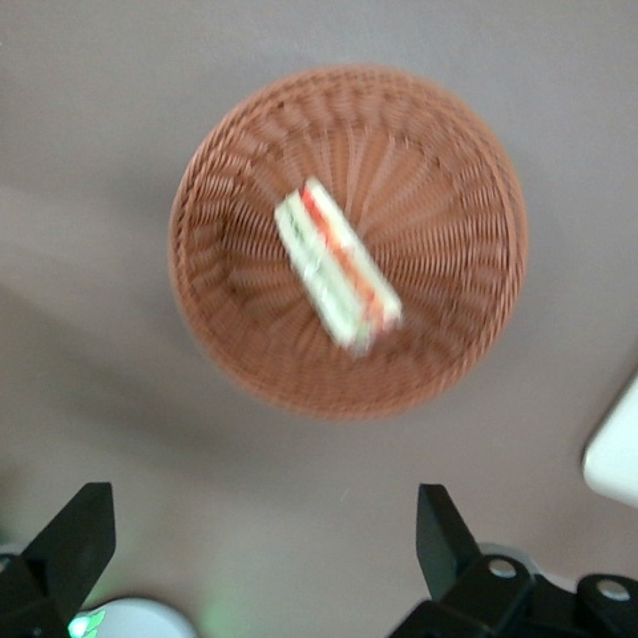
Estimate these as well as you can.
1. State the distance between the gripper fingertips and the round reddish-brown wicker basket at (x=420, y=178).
0.350 metres
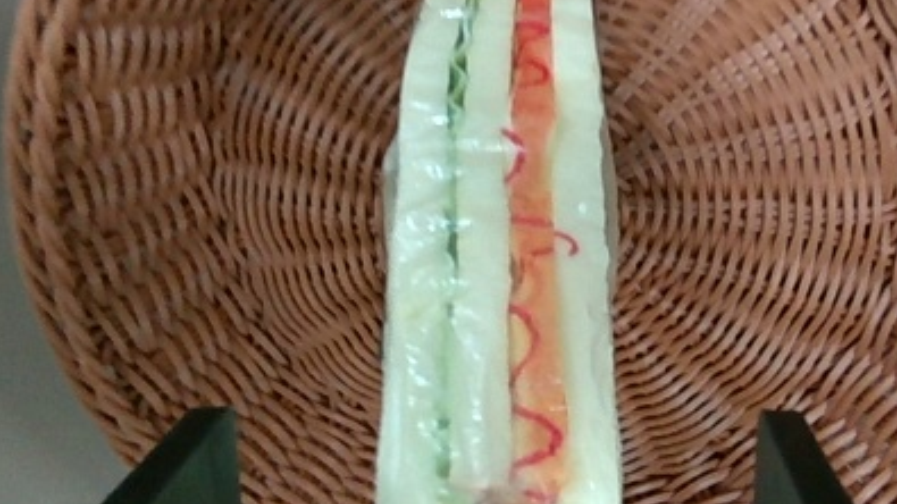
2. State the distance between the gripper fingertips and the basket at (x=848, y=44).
0.157 metres
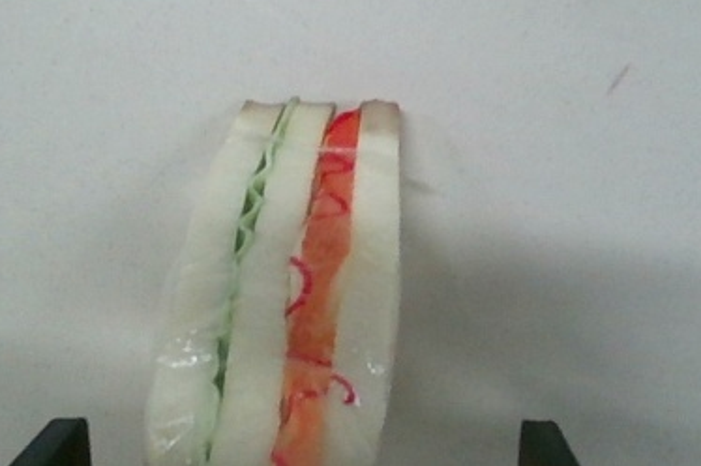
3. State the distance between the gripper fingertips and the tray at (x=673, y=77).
0.139 metres
